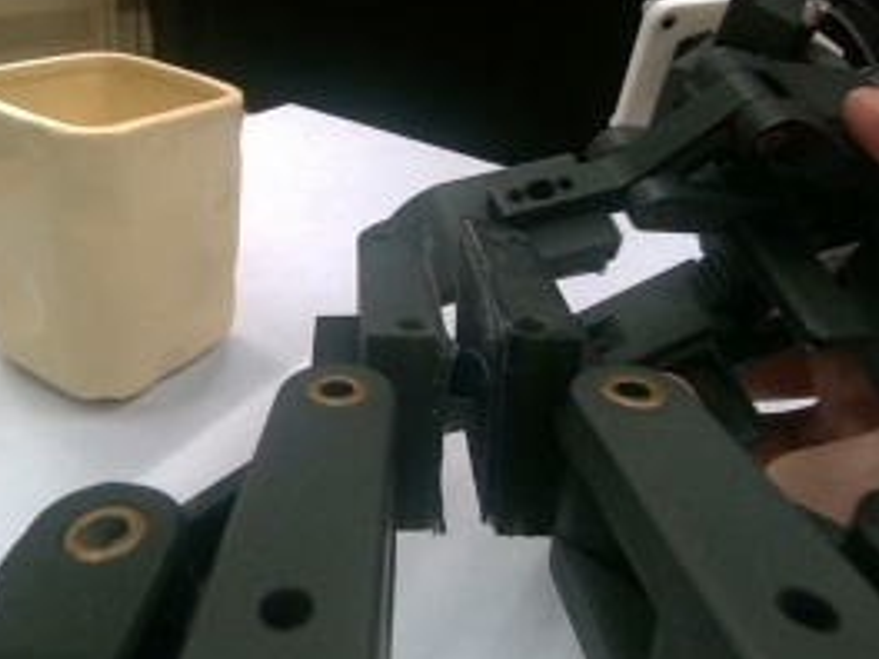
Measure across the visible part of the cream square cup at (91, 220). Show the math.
Actual size ≈ 13.7 cm
Opposite edges: (91, 54), (91, 397)
Size in the image = 397 - 54 = 343 px
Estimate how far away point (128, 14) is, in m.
1.765
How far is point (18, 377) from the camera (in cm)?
27.9
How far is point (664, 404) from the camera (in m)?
0.072
